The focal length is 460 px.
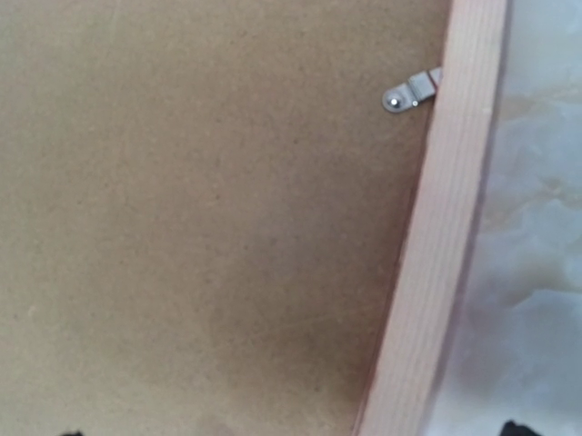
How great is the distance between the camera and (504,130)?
0.138 m

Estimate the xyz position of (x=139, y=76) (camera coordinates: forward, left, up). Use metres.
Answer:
(0.167, 0.056, 0.054)

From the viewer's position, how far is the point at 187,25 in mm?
166

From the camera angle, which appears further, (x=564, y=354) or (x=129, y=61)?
(x=129, y=61)

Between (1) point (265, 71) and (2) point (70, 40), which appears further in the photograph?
(2) point (70, 40)

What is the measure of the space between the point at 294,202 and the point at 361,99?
40mm

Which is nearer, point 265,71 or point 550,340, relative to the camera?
point 550,340

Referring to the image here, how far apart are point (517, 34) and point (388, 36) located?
0.044m

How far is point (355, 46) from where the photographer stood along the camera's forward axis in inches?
6.00

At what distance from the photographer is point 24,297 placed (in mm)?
165

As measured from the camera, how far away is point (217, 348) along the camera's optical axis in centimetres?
14.6

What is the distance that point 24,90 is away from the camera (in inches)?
7.18

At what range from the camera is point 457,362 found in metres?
0.134

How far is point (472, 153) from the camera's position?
0.132 metres

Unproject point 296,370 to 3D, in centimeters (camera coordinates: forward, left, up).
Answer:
(13.9, -0.3, -4.7)

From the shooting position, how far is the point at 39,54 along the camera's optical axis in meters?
0.183

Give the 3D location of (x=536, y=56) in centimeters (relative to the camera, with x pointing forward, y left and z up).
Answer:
(13.9, -8.3, 5.4)

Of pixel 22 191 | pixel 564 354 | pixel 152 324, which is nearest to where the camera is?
pixel 564 354

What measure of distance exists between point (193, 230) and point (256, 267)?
25mm

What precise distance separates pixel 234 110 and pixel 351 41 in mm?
47

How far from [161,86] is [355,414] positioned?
131 millimetres

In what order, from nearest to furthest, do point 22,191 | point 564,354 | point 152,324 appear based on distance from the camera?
point 564,354 < point 152,324 < point 22,191
